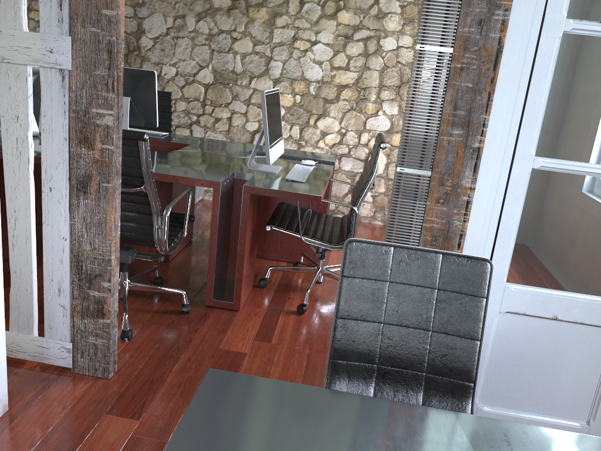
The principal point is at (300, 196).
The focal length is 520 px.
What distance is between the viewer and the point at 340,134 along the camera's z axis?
4726mm

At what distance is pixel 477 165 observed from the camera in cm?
172

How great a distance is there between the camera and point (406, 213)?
1.78m

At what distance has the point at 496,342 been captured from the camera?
1884mm

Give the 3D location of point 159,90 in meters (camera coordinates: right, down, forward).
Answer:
(-1.32, -0.99, 4.84)

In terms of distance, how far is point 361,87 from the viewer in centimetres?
460

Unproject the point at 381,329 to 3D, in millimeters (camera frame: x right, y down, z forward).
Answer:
(236, 387, 1518)

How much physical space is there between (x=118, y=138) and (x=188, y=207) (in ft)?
2.77

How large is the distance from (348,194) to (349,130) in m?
0.60

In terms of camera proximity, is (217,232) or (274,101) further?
(274,101)

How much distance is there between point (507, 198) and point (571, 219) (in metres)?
0.23

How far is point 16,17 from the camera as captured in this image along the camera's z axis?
1.91m

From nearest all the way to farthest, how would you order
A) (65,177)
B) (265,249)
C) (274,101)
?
(65,177), (274,101), (265,249)

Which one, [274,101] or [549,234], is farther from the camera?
[274,101]

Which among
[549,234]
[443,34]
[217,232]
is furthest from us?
[217,232]

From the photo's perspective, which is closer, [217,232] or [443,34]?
[443,34]

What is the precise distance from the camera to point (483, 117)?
5.51ft

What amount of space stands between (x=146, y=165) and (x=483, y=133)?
145cm

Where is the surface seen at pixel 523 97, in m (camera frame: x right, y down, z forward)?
(0.71, -0.32, 1.66)

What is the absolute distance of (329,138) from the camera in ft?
15.6

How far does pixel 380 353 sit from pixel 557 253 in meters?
0.74

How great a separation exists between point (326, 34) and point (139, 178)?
2.68 meters

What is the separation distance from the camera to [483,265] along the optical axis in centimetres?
148
